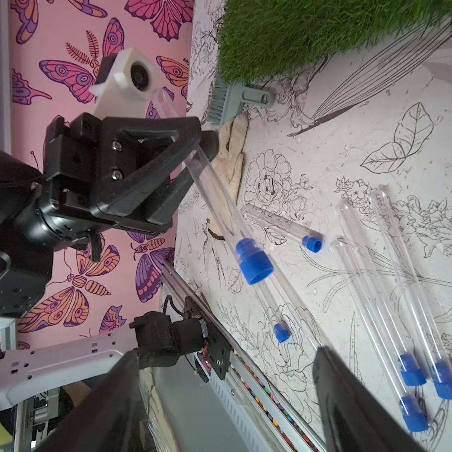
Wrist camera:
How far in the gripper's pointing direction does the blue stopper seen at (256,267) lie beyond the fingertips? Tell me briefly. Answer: About 41 millimetres.
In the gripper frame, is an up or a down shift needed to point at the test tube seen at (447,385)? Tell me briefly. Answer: Move down.
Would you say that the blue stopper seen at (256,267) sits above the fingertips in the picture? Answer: Yep.
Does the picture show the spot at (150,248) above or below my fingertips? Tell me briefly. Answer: The spot at (150,248) appears above the fingertips in the picture.
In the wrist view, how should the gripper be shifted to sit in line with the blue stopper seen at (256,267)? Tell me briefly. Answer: 14 millimetres to the right and 12 millimetres up, roughly.
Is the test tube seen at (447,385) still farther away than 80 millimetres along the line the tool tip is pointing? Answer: nope
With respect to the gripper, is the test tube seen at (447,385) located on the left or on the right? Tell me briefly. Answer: The test tube seen at (447,385)? right.
